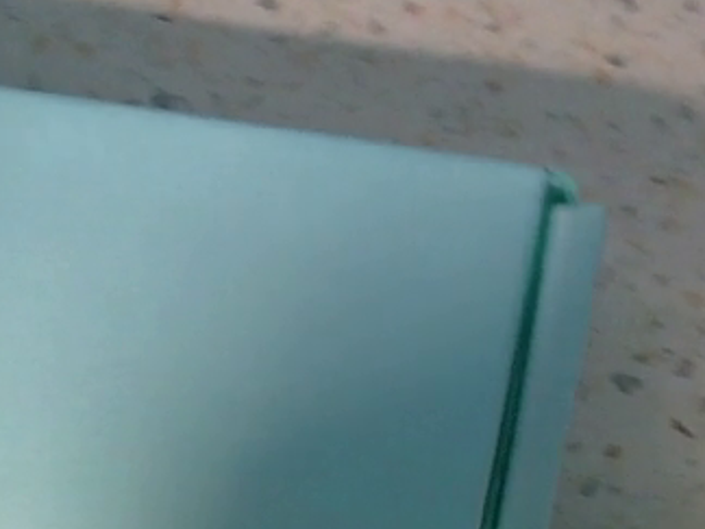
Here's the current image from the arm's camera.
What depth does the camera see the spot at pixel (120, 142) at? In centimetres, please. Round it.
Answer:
~11 centimetres.
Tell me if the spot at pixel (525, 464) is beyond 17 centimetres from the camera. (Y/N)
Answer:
N.
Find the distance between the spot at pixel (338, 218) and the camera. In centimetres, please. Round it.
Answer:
~10 centimetres.
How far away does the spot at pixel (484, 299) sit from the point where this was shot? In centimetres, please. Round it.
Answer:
~9 centimetres.
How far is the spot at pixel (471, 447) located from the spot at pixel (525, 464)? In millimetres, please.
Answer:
~6 millimetres.
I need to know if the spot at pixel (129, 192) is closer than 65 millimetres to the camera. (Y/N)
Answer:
N.
